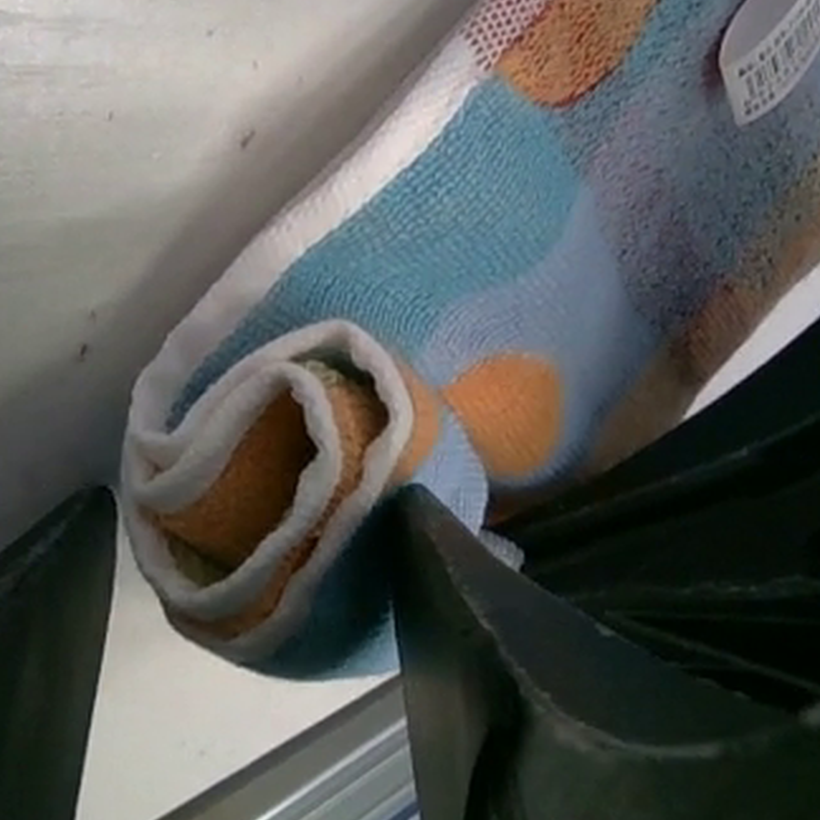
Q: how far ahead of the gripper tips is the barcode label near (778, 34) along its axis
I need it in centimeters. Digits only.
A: 7.0
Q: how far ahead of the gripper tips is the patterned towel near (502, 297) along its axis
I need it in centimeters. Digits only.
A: 2.9
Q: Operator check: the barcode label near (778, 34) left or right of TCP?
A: right
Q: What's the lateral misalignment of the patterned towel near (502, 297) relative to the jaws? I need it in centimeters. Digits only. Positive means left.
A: -4.0
